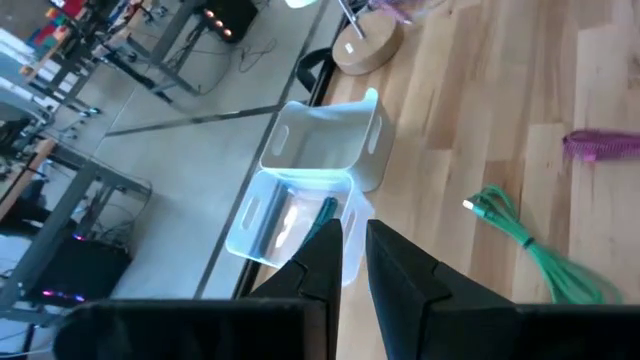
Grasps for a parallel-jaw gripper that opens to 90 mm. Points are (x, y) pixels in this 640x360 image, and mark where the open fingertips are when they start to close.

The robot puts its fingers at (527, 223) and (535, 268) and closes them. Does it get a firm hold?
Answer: No

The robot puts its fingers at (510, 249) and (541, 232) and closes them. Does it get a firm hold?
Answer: Yes

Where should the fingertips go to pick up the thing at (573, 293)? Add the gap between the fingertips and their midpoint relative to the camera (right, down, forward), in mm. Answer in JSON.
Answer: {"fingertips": [[510, 251], [542, 229]], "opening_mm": 38, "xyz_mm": [214, 60, 338]}

